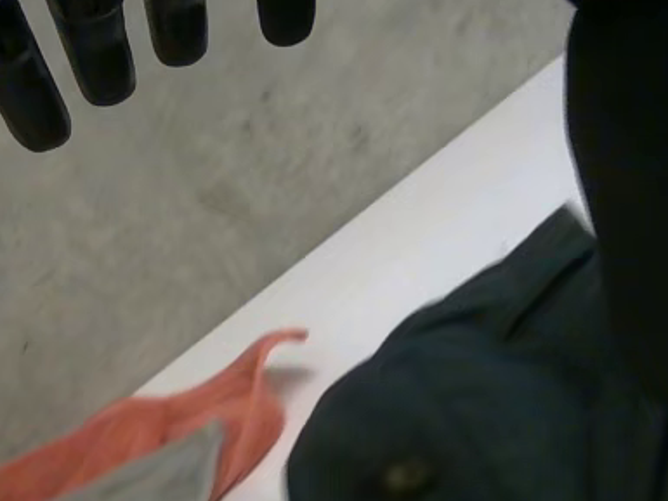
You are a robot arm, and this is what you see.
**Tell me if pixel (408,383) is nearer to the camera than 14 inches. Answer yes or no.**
Yes.

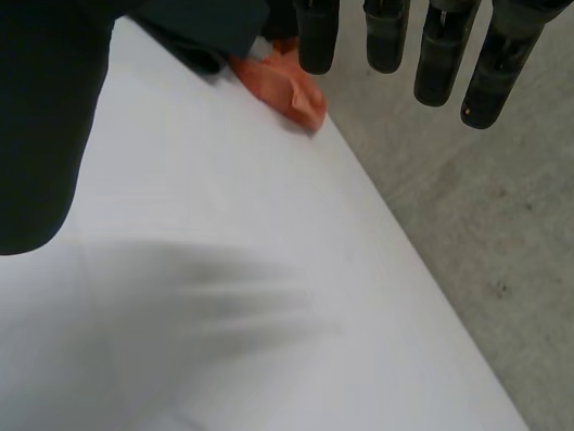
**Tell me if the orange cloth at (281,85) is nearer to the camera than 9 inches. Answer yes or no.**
No.

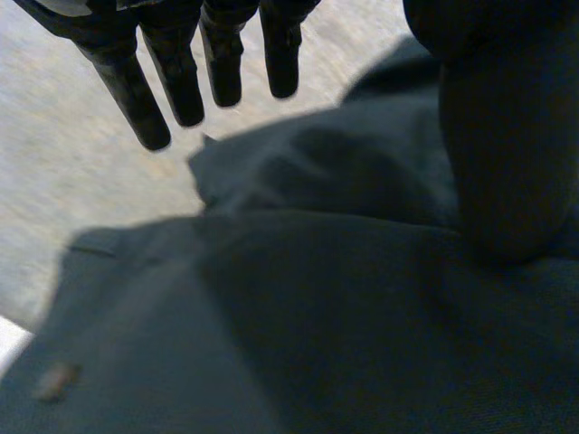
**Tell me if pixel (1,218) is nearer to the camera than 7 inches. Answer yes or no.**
No.

